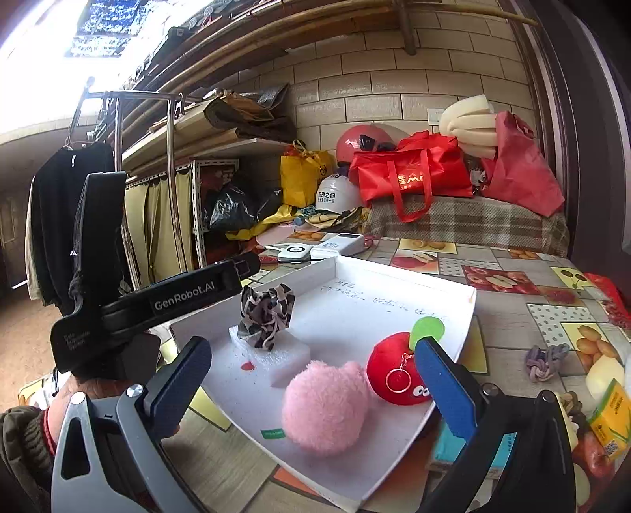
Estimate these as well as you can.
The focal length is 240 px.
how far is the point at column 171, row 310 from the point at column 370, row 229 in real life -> The estimated distance from the point at column 171, row 310 to the point at column 370, row 229 is 78.4 cm.
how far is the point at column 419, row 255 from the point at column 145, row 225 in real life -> The estimated distance from the point at column 419, row 255 to the point at column 145, row 225 is 148.4 cm.
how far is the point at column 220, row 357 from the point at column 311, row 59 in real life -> The estimated distance from the point at column 220, row 357 to the point at column 311, row 59 is 141.2 cm.
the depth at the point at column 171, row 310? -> Judging by eye, the point at column 171, row 310 is 10.5 cm from the camera.
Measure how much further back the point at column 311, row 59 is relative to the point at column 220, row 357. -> Along the optical axis, the point at column 311, row 59 is offset behind the point at column 220, row 357 by 70.8 cm.
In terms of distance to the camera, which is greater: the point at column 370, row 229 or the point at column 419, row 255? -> In terms of distance to the camera, between the point at column 370, row 229 and the point at column 419, row 255 the larger belongs to the point at column 370, row 229.
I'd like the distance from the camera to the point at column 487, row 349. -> From the lens, the point at column 487, row 349 is about 21.9 cm away.
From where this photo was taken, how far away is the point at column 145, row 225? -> The point at column 145, row 225 is at a depth of 123.5 cm.
